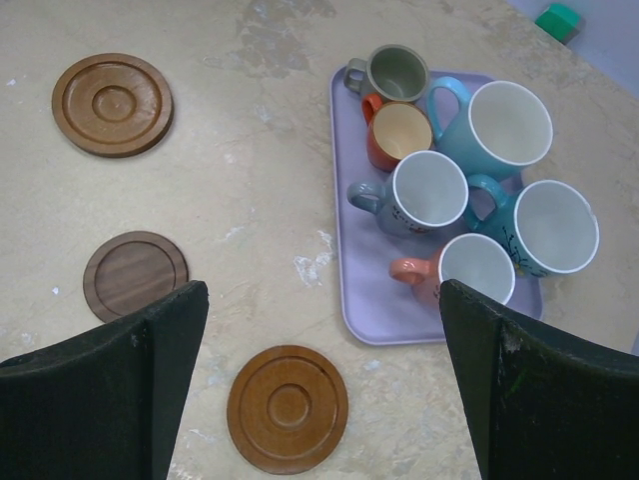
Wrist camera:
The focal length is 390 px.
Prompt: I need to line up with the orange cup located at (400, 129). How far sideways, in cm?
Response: 7.4 cm right

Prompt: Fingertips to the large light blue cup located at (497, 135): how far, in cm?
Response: 32.1 cm

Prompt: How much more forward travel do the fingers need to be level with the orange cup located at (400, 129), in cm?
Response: 24.6 cm

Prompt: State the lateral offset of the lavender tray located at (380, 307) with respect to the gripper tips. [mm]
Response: 56 mm right

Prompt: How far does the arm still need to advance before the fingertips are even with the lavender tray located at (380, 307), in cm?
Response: 11.6 cm

